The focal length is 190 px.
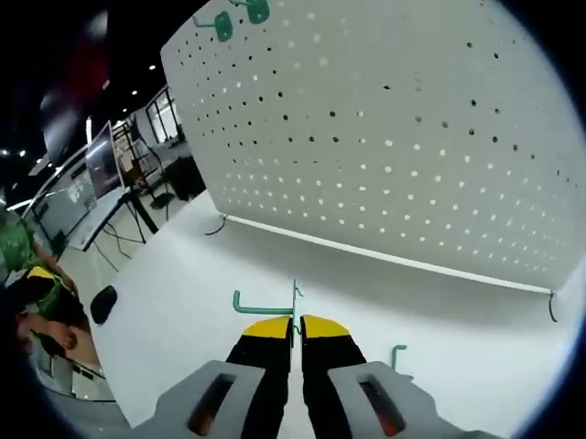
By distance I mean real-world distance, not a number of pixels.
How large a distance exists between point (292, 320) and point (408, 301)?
16.4 centimetres

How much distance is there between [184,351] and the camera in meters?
0.179

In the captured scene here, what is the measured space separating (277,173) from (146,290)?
318 millimetres

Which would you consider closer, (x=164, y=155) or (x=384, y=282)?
(x=384, y=282)

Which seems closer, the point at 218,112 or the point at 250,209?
the point at 218,112

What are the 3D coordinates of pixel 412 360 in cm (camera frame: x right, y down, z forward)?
(11.7, 13.6, 13.3)

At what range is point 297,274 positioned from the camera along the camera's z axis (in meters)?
0.251

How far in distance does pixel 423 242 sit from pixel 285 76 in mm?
233

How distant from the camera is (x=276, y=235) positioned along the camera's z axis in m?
0.316

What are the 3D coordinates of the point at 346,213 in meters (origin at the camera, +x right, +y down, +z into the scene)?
(0.060, -0.015, 0.226)

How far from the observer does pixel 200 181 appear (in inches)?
87.13

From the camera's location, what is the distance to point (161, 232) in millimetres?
404

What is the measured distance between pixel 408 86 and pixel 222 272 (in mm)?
321

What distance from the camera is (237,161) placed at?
0.258 metres

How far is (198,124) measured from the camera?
0.244 meters

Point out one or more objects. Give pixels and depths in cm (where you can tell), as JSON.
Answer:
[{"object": "pegboard", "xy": [412, 137], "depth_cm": 13.1}, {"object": "loose hook", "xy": [395, 359], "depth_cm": 13.9}, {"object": "green hook", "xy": [266, 310]}]

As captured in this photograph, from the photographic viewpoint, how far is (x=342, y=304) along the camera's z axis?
20.6 centimetres
